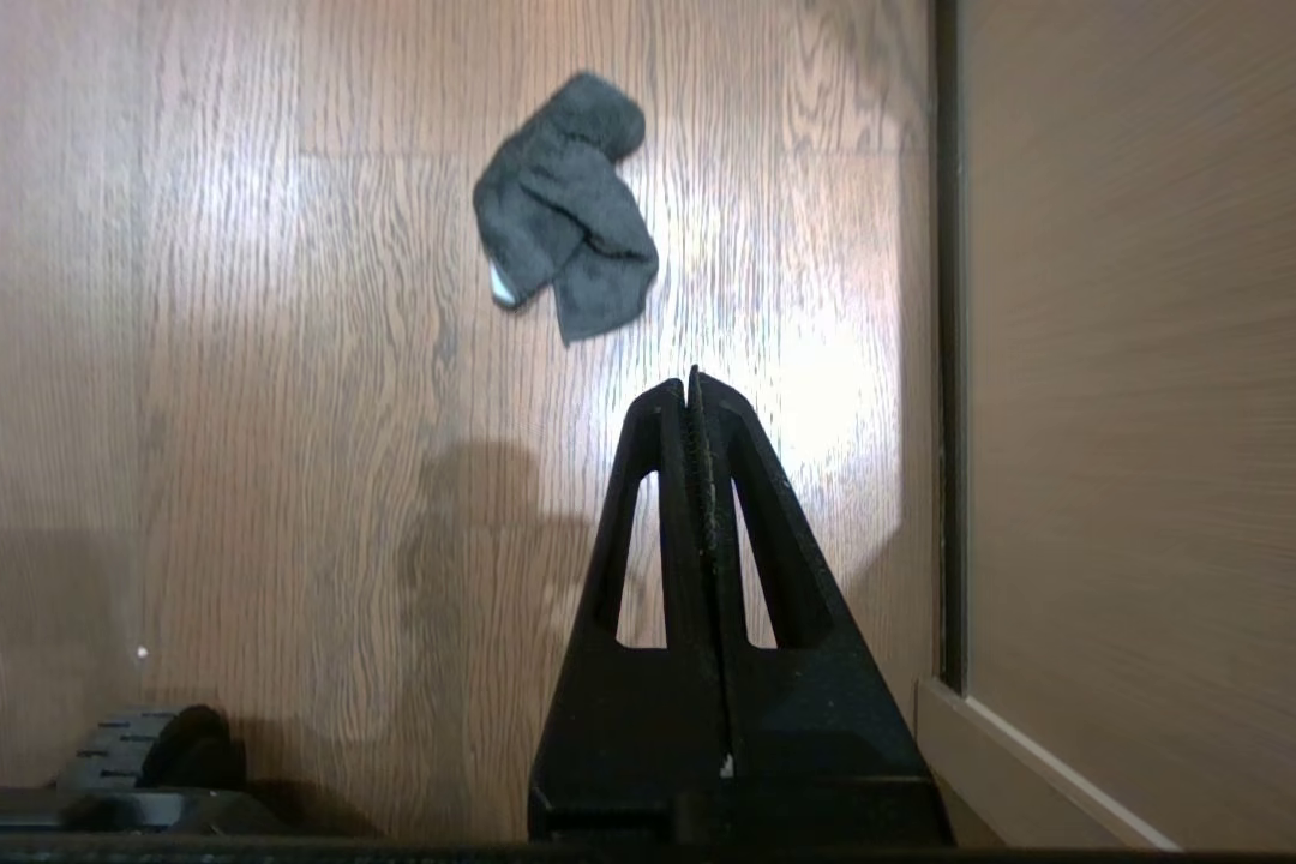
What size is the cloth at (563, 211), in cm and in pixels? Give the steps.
Physical size: about 19.4 cm
Opposite edges: (551, 95), (577, 340)
Size in the image = sqrt((577 - 551)^2 + (340 - 95)^2) = 246 px
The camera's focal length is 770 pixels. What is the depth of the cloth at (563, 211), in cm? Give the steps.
Distance = focal length * physical size / size in the image = 770 * 19.4 / 246 = 60.7 cm
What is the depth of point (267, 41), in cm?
61.1
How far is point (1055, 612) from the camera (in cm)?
43.4
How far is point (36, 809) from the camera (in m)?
0.39
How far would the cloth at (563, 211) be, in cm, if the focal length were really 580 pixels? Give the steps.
Distance = focal length * physical size / size in the image = 580 * 19.4 / 246 = 45.7 cm
